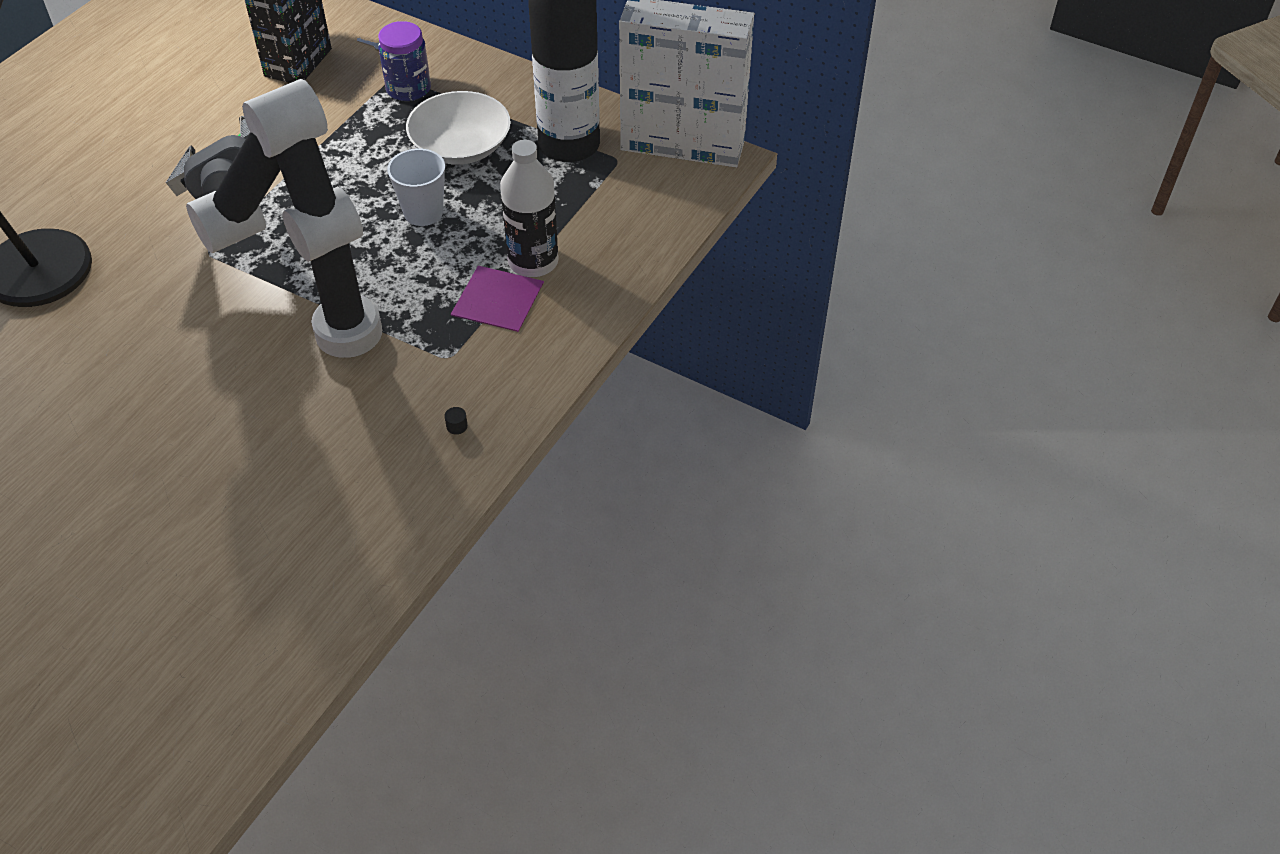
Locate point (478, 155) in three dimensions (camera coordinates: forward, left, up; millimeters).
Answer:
(1888, 221, 371)

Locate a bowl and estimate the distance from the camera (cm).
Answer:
(459,126), 197.7 cm

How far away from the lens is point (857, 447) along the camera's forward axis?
277.2cm

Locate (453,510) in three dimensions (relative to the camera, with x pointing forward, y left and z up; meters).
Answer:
(1.562, 0.211, -0.094)

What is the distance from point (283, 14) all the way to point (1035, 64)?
224.3 cm

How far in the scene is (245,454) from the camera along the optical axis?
161.2 centimetres

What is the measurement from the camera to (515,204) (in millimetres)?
1700

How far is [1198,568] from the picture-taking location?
2593 mm

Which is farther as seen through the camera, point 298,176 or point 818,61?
point 818,61

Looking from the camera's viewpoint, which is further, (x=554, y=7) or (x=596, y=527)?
(x=596, y=527)

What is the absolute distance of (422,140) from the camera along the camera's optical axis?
6.367 feet

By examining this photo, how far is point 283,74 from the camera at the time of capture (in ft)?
6.68

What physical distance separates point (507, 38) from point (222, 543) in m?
1.26

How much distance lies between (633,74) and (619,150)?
0.14 m

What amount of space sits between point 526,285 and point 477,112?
0.34m

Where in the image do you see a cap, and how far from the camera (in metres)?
(456, 420), 1.617 metres

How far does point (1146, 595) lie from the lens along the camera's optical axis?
2.56 metres

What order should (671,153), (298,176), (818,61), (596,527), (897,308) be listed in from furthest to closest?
(897,308), (596,527), (818,61), (671,153), (298,176)

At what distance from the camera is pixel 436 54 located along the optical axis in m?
2.09
